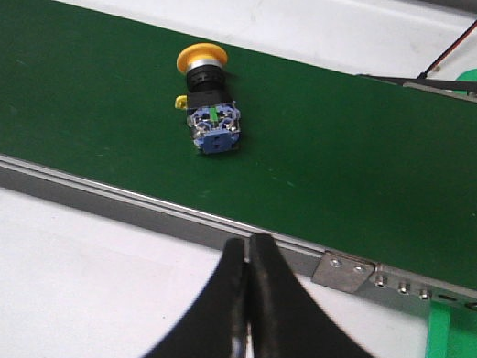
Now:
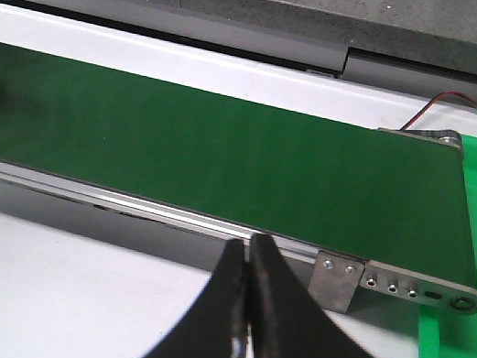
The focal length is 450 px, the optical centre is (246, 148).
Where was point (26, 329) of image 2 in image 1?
[30, 314]
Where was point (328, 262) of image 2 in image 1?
[335, 261]
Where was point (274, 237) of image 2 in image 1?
[275, 235]
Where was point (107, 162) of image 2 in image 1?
[91, 145]
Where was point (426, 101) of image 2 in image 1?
[469, 18]
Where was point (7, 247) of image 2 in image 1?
[3, 224]
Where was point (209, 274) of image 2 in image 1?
[212, 250]
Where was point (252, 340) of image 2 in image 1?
on the gripper
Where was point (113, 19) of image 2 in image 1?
out of view
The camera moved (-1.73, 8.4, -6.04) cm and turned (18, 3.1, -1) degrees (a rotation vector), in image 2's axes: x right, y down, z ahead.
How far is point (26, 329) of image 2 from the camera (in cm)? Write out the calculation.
Match in image 1: (30, 314)
Lens distortion: small
Without the rotation = (30, 314) rotated by (-18, -3.1, 1) degrees = (-53, 507)
Parallax in y = 507 - 329 = 178 px
Pixels from centre = 507 - 148 = 359 px
Depth = (focal length × move down - pixels from centre × move ahead) / parallax = (450 × 8.4 - 359 × (-6.04)) / 178 = (3780 - (-2168.36)) / 178 = 5948.36 / 178 = 33.4 cm
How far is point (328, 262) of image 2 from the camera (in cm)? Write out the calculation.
Match in image 1: (335, 261)
Lens distortion: small
Without the rotation = (335, 261) rotated by (-18, -3.1, 1) degrees = (317, 430)
Parallax in y = 430 - 262 = 168 px
Pixels from centre = 430 - 148 = 282 px
Depth = (focal length × move down - pixels from centre × move ahead) / parallax = (450 × 8.4 - 282 × (-6.04)) / 168 = (3780 - (-1703.28)) / 168 = 5483.28 / 168 = 32.6 cm
